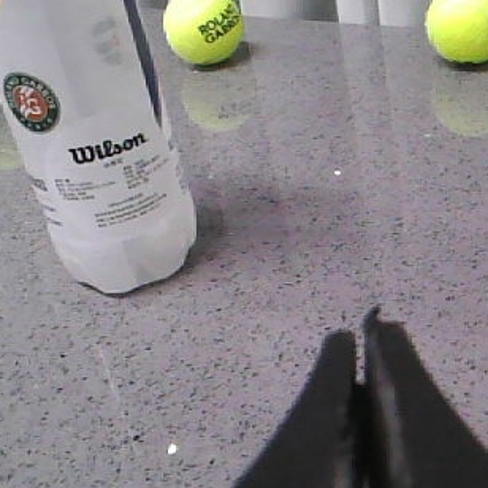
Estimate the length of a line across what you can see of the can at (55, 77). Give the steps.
Physical span ≈ 6.9 cm
Edge pixels: (0, 97), (148, 44)
Span in the image = sqrt((148 - 0)^2 + (97 - 44)^2) = 157 px
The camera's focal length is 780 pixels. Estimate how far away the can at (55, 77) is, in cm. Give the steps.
Distance = focal length * physical span / span in the image = 780 * 6.9 / 157 = 34.3 cm
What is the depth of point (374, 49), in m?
0.686
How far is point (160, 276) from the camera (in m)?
0.416
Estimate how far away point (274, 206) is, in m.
0.475
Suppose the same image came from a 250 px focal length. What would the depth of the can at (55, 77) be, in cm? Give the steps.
Distance = focal length * physical span / span in the image = 250 * 6.9 / 157 = 11.0 cm
